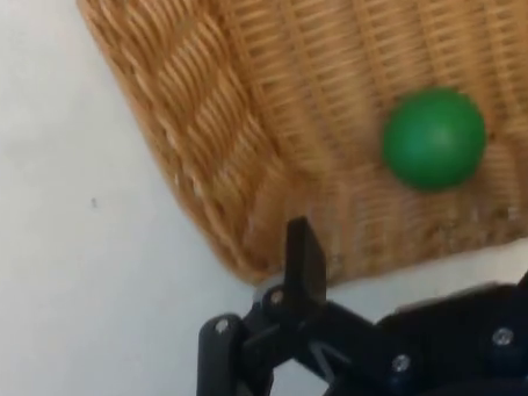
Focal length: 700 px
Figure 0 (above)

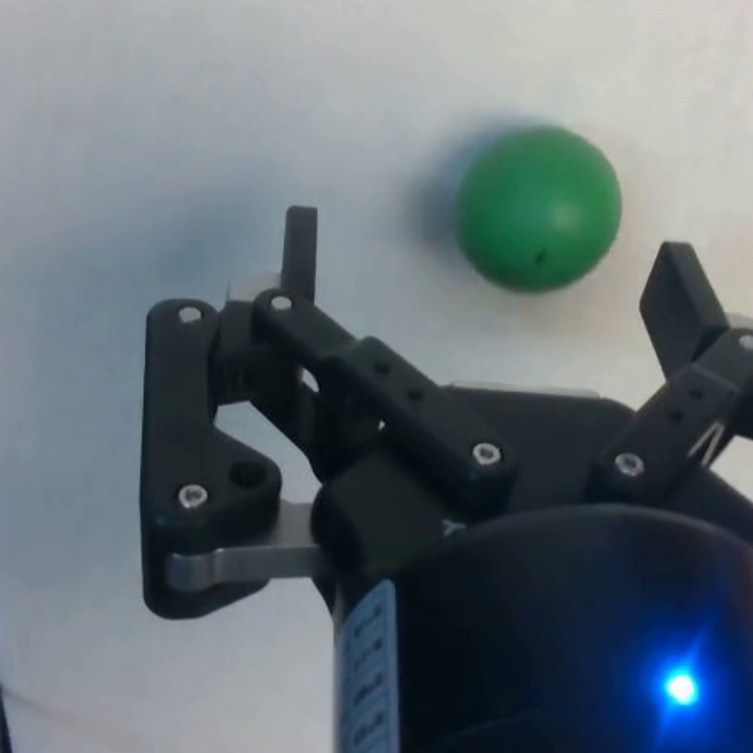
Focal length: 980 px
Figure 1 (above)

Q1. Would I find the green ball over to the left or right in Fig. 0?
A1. right

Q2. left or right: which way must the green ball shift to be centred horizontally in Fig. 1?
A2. left

